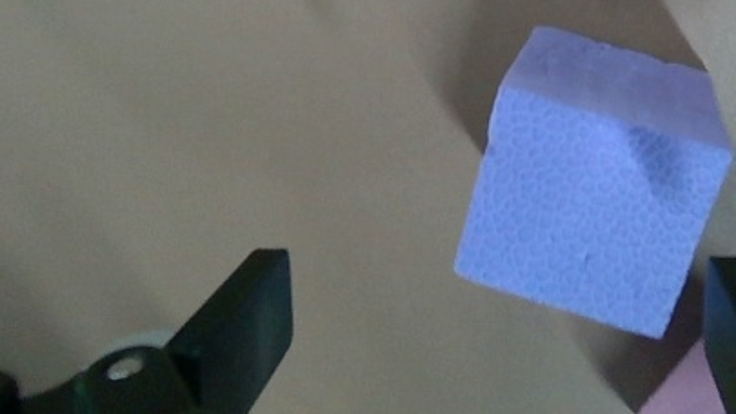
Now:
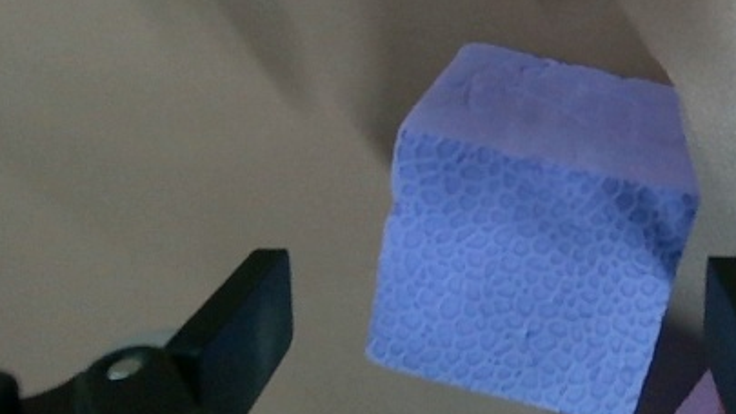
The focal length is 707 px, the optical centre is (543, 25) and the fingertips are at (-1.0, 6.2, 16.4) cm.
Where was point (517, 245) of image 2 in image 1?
[584, 184]
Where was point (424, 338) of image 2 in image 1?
[502, 257]
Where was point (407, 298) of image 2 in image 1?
[492, 223]
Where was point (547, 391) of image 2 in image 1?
[599, 305]
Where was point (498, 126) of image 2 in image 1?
[574, 91]
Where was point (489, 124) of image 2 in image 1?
[567, 89]
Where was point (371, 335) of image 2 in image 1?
[460, 252]
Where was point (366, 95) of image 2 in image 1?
[447, 64]
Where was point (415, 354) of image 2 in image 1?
[494, 270]
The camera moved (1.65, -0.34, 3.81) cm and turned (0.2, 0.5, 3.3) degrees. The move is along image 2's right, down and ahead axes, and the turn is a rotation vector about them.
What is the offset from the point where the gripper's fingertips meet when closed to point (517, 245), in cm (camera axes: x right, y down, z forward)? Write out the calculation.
Match in image 1: (584, 184)
Lens distortion: small
Without the rotation = (584, 184) rotated by (-0.2, -0.5, -3.3) degrees = (587, 184)
Shift in x = 587 − 517 = 70 px
Pixels from centre = 587 − 543 = 44 px
Depth = (focal length × move right − pixels from centre × move ahead) ÷ shift = (707 × 1.65 − 44 × 3.81) ÷ 70 = (1166.55 − 167.64) ÷ 70 = 998.91 ÷ 70 = 14.3 cm
Right of the camera = (x − centre x) × depth ÷ focal length = (517 − 543) × 14.3 ÷ 707 = -0.5 cm
Down from the camera = (y − centre y) × depth ÷ focal length = (245 − 25) × 14.3 ÷ 707 = 4.4 cm
From the fingertips = (right, down, depth) − fingertips = (-0.5, 4.4, 14.3) − (-1.0, 6.2, 16.4) = (0.5, -1.8, -2.1) cm
Would closing now pinch that exact spot? no
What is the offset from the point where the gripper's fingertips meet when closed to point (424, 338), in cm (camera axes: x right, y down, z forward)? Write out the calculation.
Match in image 1: (502, 257)
Lens distortion: small
Without the rotation = (502, 257) rotated by (-0.2, -0.5, -3.3) degrees = (509, 262)
Shift in x = 509 − 424 = 85 px
Pixels from centre = 509 − 543 = -34 px
Depth = (focal length × move right − pixels from centre × move ahead) ÷ shift = (707 × 1.65 − (-34) × 3.81) ÷ 85 = (1166.55 − (-129.54)) ÷ 85 = 1296.09 ÷ 85 = 15.2 cm
Right of the camera = (x − centre x) × depth ÷ focal length = (424 − 543) × 15.2 ÷ 707 = -2.6 cm
Down from the camera = (y − centre y) × depth ÷ focal length = (338 − 25) × 15.2 ÷ 707 = 6.7 cm
From the fingertips = (right, down, depth) − fingertips = (-2.6, 6.7, 15.2) − (-1.0, 6.2, 16.4) = (-1.6, 0.5, -1.2) cm
Would closing now pinch that exact spot? yes
